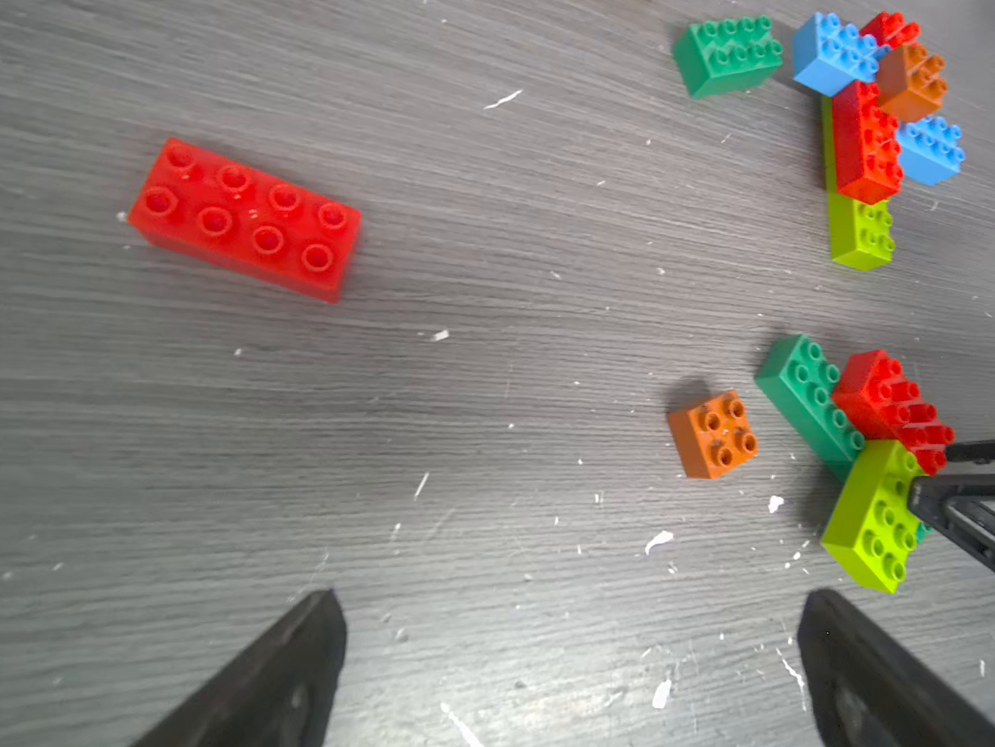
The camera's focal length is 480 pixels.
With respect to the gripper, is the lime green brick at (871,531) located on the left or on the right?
right
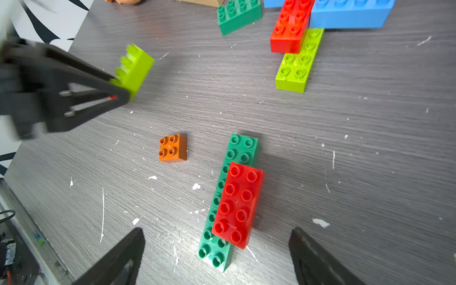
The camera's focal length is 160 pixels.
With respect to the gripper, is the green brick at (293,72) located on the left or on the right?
right
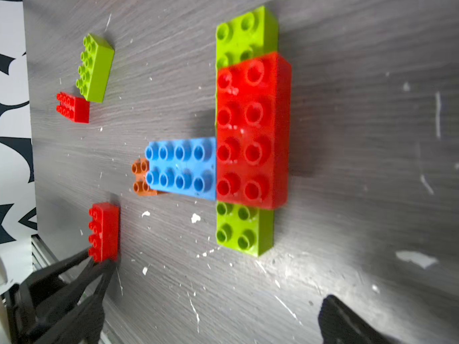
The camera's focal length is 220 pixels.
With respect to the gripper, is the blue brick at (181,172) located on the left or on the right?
left
